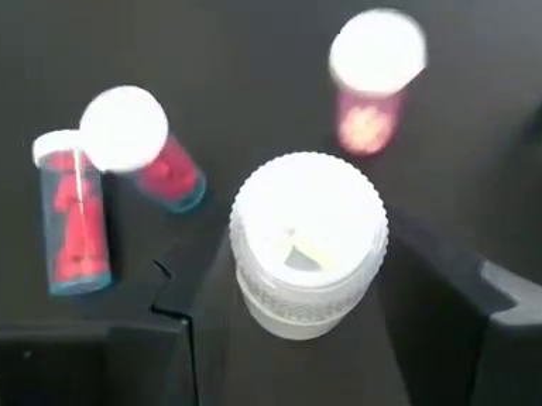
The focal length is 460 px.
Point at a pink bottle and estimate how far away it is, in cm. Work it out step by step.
Pixel: (377, 54)
Edge pixels: (329, 61), (402, 95)
Size in the image = sqrt((402 - 329)^2 + (95 - 61)^2) = 81 px
Actual size: about 2.4 cm
Distance from the camera = focal length * actual size / size in the image = 460 * 2.4 / 81 = 13.6 cm
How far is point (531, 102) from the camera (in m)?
0.189
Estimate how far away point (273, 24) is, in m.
0.222
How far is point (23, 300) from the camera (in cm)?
18.4
